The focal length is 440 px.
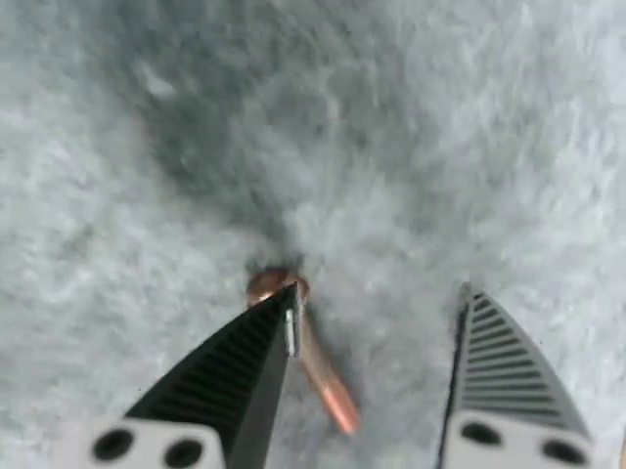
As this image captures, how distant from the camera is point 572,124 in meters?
0.176

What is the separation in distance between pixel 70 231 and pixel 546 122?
168 mm

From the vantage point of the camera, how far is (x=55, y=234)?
4.55 inches

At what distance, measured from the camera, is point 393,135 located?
0.479ft

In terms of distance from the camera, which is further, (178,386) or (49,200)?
(49,200)

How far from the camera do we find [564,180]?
7.19 inches

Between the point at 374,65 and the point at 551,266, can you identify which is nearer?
the point at 374,65

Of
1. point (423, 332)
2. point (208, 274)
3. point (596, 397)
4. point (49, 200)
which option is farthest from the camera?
point (596, 397)

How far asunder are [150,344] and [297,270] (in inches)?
1.98

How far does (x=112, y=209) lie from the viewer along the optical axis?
0.391ft

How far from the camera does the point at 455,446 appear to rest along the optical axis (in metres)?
0.072

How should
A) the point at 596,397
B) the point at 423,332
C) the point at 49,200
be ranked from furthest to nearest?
the point at 596,397
the point at 423,332
the point at 49,200

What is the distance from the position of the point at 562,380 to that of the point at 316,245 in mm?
158

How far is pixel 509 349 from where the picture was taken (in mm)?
97

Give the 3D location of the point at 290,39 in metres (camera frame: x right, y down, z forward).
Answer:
(-0.006, -0.055, 0.125)

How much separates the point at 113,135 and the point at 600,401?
10.47 inches

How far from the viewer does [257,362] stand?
4.06 inches

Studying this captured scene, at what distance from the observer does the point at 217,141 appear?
4.91 inches

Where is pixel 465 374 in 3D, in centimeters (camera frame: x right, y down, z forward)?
(3.2, 2.9, 9.2)

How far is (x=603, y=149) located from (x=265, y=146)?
0.148 m

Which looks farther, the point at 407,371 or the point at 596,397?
the point at 596,397

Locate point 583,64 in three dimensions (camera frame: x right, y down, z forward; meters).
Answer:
(0.104, -0.065, 0.170)

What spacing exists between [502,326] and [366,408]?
0.281 feet
